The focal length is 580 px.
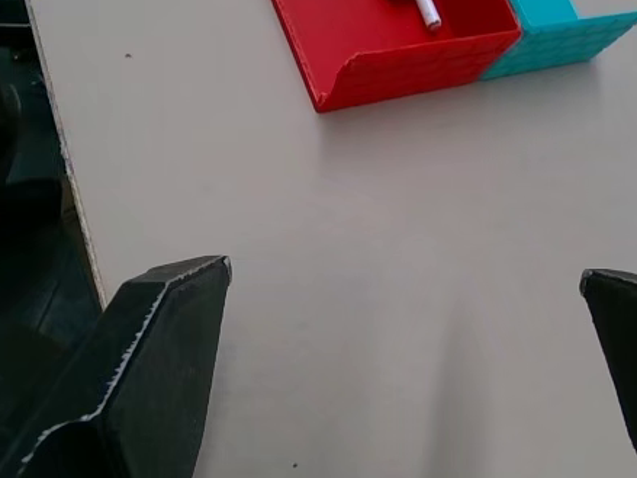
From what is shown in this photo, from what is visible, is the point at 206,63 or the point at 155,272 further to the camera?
the point at 206,63

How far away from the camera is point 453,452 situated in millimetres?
174

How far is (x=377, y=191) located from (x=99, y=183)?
0.288 ft

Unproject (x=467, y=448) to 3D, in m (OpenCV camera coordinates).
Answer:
(0.047, 0.066, 0.176)

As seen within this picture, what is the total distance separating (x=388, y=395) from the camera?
17.4cm

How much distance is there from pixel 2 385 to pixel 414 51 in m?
0.324

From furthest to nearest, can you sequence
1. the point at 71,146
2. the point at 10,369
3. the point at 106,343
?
the point at 10,369, the point at 71,146, the point at 106,343

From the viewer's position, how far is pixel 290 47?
20.4 centimetres

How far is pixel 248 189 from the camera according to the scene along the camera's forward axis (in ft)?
0.603

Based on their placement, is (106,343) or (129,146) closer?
(106,343)

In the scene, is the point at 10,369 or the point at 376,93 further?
the point at 10,369

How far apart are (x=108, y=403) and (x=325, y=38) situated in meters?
0.177

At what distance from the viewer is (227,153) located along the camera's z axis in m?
0.186

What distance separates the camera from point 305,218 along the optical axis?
0.186 meters

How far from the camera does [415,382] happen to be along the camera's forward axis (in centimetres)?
17.8

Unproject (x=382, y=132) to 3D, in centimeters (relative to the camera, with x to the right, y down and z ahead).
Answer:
(2.3, -3.8, 20.6)

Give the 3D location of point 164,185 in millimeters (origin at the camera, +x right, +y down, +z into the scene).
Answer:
(-46, -16, 176)

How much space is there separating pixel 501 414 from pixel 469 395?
1.3 centimetres

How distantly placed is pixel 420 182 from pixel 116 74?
4.14 inches

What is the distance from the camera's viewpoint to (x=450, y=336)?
186 millimetres

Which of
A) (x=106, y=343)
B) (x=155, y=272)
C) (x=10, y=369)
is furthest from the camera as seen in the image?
(x=10, y=369)

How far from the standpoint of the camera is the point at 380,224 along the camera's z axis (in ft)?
0.634

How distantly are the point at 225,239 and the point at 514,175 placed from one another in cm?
11.5
